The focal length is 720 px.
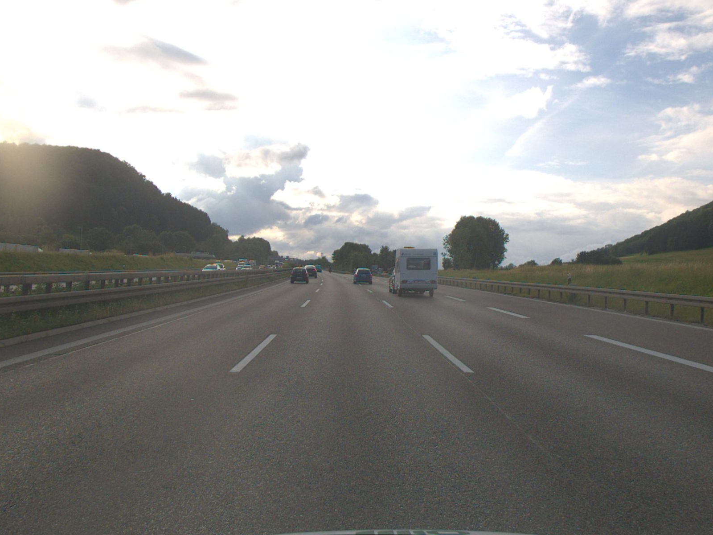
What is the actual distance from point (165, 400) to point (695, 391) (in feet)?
21.2

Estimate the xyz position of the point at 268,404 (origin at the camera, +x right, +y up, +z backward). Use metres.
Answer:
(-0.98, -1.46, -8.09)

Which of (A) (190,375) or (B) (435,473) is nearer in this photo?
(B) (435,473)

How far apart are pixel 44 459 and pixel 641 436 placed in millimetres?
5122

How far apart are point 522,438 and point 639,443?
3.31 feet

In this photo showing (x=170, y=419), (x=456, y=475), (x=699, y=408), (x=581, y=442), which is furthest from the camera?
(x=699, y=408)

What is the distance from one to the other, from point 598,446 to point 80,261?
80975mm

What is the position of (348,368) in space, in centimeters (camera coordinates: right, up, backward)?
(-12, -147, -1101)

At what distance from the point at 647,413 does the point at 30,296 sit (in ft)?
42.7

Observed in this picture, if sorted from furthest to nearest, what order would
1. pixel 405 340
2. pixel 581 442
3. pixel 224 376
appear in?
1. pixel 405 340
2. pixel 224 376
3. pixel 581 442

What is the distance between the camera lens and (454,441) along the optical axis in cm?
636

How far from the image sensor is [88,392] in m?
8.81

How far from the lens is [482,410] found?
7.74 metres

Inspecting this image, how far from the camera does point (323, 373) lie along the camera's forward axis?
10329 millimetres

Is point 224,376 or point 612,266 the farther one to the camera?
point 612,266

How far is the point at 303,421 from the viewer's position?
23.6 feet

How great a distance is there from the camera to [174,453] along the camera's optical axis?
584 cm

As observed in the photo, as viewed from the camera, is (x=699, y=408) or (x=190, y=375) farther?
(x=190, y=375)

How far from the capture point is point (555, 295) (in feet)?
118

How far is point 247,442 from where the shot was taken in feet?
20.8

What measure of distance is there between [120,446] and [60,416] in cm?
151

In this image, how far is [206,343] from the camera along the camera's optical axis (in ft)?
47.6

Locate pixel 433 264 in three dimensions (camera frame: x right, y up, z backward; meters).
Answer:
(3.99, 0.15, -37.15)
